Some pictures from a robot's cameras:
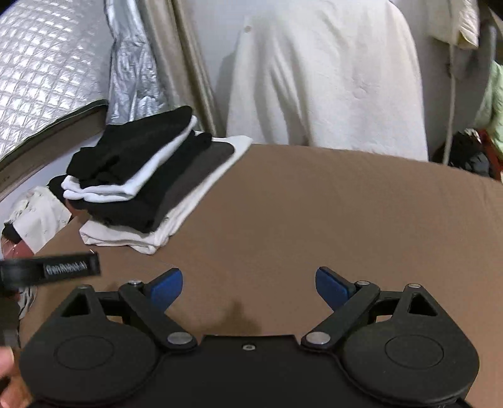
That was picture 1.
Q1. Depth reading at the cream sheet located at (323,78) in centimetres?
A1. 74.3 centimeters

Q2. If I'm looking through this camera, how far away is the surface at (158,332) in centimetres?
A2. 5.8 centimeters

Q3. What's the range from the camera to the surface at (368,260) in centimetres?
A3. 34.1 centimeters

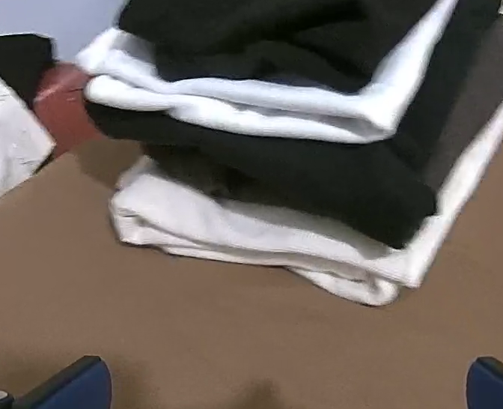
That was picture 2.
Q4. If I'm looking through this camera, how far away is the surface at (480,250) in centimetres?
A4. 42.5 centimeters

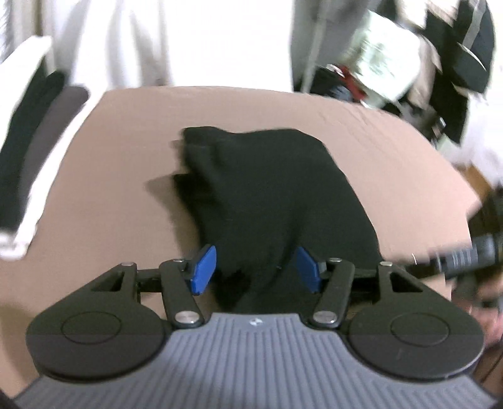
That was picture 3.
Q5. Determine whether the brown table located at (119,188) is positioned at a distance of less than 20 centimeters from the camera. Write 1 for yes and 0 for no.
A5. 0

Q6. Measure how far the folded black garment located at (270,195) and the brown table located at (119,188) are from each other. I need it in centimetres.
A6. 21.1 centimeters

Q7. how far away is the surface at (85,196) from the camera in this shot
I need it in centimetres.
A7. 27.3 centimeters

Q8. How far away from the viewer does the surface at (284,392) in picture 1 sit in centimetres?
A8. 3.9 centimeters

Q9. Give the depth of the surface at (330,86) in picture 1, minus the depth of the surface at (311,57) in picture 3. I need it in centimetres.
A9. -18.0 centimeters

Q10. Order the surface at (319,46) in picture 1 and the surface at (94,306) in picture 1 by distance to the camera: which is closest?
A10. the surface at (94,306) in picture 1

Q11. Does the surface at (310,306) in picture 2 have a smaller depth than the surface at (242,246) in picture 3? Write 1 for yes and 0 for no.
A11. 0

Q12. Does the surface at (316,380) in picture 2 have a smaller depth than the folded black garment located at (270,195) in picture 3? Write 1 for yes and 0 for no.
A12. 0

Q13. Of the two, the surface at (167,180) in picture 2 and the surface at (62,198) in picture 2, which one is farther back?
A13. the surface at (62,198) in picture 2

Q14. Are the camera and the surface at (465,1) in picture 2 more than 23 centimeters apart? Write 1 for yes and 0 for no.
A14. 1

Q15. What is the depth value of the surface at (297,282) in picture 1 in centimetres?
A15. 34.4 centimeters

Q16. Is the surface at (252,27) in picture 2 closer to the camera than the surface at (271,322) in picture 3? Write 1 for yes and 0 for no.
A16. 0

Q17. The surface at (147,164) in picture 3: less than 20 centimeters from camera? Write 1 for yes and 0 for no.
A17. 0

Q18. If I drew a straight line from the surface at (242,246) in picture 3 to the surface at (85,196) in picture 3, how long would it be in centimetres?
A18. 23.8 centimeters

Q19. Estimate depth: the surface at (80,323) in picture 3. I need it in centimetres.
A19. 4.9 centimeters

